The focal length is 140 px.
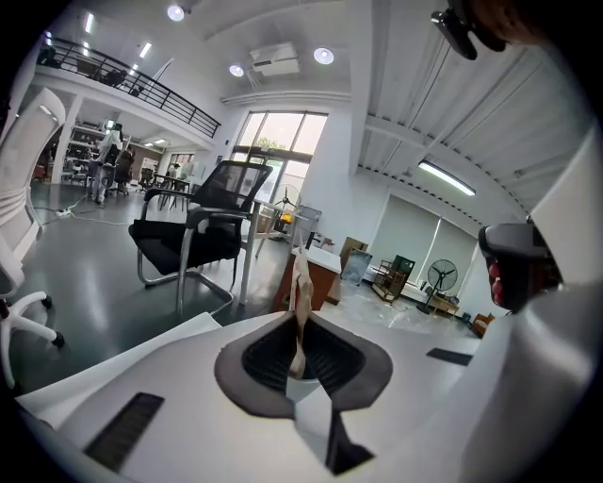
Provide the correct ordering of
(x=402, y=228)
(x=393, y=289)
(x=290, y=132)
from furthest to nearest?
(x=290, y=132)
(x=402, y=228)
(x=393, y=289)

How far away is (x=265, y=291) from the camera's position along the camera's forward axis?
1.304m

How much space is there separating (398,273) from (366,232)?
1.292 meters

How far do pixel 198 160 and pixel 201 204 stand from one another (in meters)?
6.188

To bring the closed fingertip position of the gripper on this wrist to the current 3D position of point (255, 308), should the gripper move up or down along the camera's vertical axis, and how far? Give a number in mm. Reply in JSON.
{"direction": "down", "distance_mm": 468}

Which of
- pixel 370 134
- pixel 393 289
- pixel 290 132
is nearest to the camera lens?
pixel 370 134

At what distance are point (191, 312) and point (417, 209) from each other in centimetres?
480.1

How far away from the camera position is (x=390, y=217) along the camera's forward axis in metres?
3.399

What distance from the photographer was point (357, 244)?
11.853 feet

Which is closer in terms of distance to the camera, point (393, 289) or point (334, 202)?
point (393, 289)

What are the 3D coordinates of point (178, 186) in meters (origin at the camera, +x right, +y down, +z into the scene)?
(-2.897, -1.333, 2.713)

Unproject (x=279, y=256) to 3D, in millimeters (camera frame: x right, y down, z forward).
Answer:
(-353, 272, 2591)

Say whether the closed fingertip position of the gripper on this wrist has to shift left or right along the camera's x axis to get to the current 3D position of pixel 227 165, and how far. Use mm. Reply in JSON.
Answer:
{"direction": "left", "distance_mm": 515}

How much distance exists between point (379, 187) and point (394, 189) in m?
0.427

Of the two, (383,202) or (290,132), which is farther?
(290,132)

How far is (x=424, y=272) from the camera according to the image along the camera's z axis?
319.1 centimetres

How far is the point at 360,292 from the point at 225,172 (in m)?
3.083

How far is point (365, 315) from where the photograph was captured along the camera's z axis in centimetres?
194.9

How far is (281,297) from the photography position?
1.166m

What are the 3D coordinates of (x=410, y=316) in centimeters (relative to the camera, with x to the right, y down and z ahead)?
(225.9, 152.1, 224.4)

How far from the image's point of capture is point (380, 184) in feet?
11.022

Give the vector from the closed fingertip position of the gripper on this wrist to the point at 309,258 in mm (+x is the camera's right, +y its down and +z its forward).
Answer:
(75, 81, 964)

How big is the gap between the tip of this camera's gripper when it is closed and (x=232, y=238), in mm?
773

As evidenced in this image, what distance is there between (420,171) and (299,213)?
309.9 centimetres

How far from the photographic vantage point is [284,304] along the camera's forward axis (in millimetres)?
1159

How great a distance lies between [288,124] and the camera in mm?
4145
